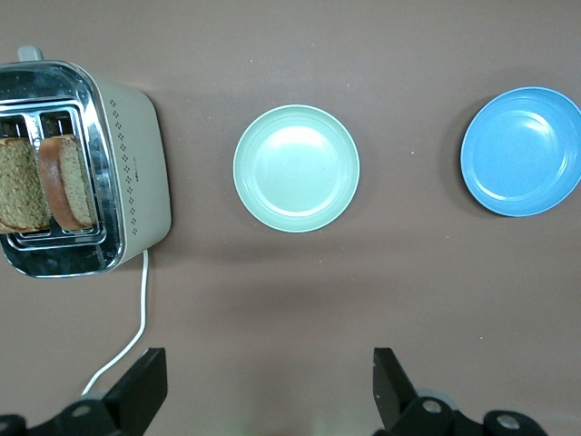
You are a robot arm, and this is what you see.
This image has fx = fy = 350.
Pushing the mint-green plate at <295, 156> to the toaster at <49, 97> moves it, in depth from the camera, closer
From the toaster at <49, 97>, the jaws are off to the right as seen in the photo.
Compared with the mint-green plate at <295, 156>, the bread at <23, 204> sits to the left in the photo.
Vertical direction in the photo, the toaster at <49, 97> to the bread at <23, 204>: down.
